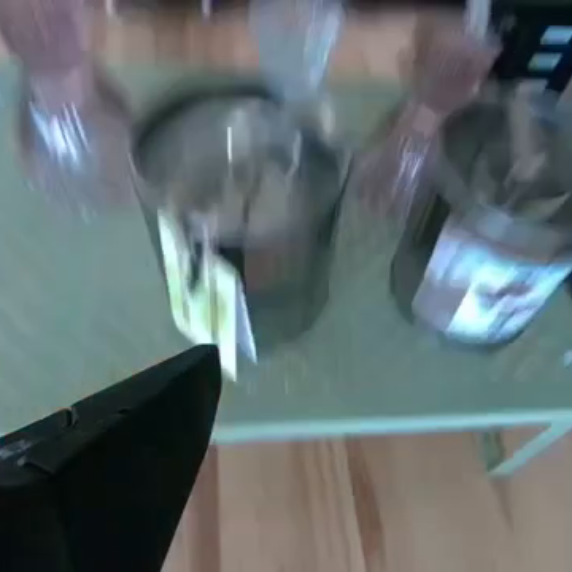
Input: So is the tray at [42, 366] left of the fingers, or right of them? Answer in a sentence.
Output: In the photo, the tray at [42, 366] is found to the left of the gripper.
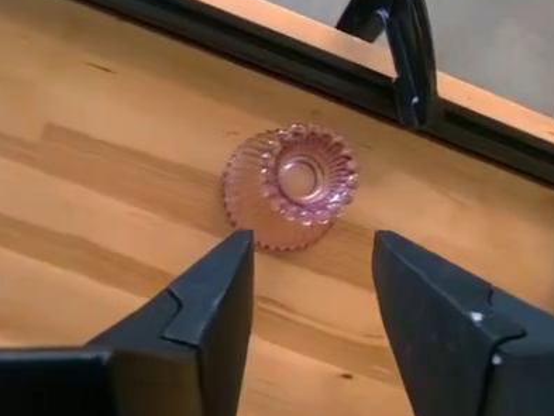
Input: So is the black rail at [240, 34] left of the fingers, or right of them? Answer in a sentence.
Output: In the photo, the black rail at [240, 34] is found to the left of the gripper.
